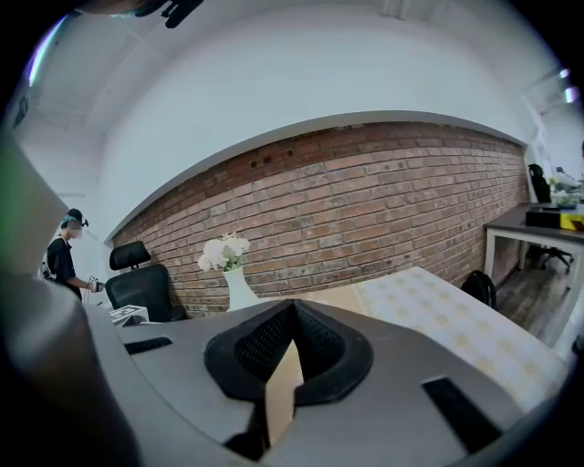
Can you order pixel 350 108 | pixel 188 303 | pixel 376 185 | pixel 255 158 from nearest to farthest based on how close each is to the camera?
pixel 350 108 → pixel 376 185 → pixel 255 158 → pixel 188 303

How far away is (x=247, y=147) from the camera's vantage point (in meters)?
0.57

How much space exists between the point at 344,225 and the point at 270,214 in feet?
1.18

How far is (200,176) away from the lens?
2.357 ft

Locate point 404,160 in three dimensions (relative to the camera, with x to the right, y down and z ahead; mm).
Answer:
(574, -361, 544)

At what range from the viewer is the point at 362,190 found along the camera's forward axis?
59.7cm

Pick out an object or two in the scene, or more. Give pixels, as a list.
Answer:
- person (63, 261)

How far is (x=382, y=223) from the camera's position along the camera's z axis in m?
0.60

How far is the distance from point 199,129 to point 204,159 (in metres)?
0.20

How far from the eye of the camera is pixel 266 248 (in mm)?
693

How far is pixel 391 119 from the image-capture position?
478mm

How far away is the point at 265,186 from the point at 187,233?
0.60m

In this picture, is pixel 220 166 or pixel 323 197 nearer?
pixel 323 197

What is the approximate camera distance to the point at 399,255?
23.39 inches

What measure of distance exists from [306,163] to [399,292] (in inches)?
25.46

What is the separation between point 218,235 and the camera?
0.73 meters

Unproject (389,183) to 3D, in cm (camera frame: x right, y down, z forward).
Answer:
(47.2, -23.3, 57.3)

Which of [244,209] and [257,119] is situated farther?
[244,209]
